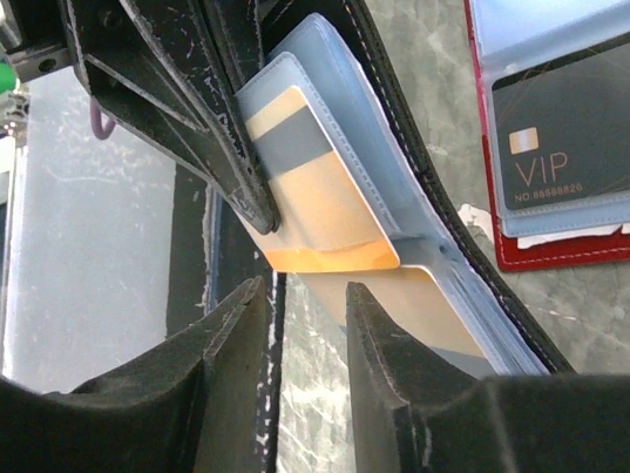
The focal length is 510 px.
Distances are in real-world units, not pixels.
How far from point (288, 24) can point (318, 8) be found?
0.012 metres

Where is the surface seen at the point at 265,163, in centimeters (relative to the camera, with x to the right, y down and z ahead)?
(-1.5, -2.2, 15.6)

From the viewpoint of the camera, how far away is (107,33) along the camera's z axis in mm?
155

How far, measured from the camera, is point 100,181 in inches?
19.18

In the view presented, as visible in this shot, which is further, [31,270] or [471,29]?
[31,270]

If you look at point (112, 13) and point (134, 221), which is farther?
point (134, 221)

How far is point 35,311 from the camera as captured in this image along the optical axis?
594mm

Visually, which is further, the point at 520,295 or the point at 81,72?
the point at 520,295

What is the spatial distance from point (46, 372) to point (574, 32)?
1.932 feet

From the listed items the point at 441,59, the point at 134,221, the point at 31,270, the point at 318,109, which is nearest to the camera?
the point at 318,109

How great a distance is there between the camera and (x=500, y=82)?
0.667ft

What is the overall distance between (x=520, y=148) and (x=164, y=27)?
0.137m

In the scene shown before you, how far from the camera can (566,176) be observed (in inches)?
7.20

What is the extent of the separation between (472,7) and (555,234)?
0.102 metres

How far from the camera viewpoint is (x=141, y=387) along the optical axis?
0.236ft

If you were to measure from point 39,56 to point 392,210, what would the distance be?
125 mm

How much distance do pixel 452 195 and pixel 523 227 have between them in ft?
0.129

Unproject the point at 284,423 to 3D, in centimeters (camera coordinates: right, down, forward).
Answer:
(-1.8, 10.7, 29.4)

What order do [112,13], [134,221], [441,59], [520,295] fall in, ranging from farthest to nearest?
[134,221], [441,59], [520,295], [112,13]

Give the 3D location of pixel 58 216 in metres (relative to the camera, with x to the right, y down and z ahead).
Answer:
(-0.282, -0.022, 0.560)

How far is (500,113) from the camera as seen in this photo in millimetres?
203

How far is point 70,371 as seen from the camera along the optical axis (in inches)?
20.16

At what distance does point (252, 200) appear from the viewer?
6.42 inches
